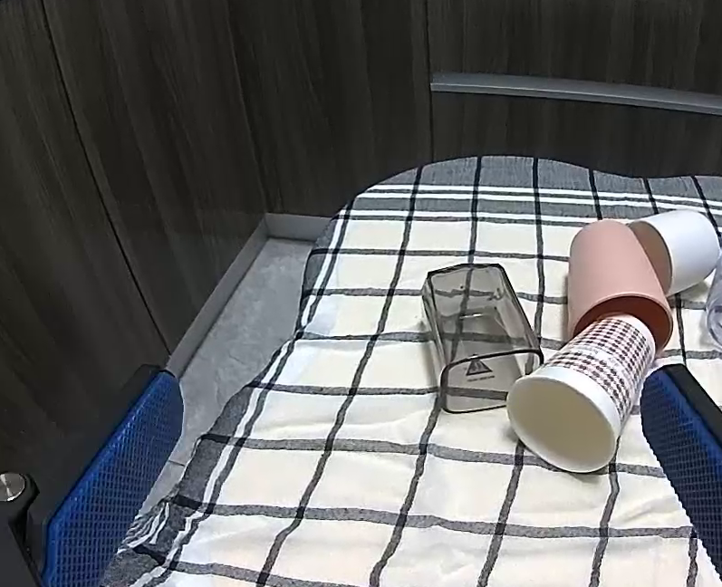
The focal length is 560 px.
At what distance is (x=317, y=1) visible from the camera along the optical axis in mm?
886

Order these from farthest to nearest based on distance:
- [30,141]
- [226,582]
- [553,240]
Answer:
[30,141]
[553,240]
[226,582]

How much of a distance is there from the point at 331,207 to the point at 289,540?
0.957 m

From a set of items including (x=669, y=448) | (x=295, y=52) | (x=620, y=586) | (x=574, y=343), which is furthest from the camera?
(x=295, y=52)

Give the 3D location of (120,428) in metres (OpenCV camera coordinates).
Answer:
(-0.042, 0.024, 0.089)

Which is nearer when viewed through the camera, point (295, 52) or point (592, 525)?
point (592, 525)

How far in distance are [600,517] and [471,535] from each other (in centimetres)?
7.7

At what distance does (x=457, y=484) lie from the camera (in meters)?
0.325

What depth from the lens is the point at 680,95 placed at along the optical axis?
0.809 meters

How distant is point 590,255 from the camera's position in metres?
0.384

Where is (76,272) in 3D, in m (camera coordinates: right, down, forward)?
(-0.394, -0.017, 0.701)

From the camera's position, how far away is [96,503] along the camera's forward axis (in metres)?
0.078

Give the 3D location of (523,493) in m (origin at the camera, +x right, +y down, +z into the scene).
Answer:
(0.095, 0.124, 0.314)

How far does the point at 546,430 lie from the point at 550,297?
0.500 feet

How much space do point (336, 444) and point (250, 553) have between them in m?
0.093

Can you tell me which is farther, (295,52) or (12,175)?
(295,52)

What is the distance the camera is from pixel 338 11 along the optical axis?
35.01 inches

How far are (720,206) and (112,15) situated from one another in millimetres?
809

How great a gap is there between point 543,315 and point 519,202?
15.8 centimetres

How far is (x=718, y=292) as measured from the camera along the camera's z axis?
1.157 ft

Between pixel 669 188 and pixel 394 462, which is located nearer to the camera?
pixel 394 462

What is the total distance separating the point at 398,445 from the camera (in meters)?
0.351

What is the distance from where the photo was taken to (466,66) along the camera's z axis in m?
0.898
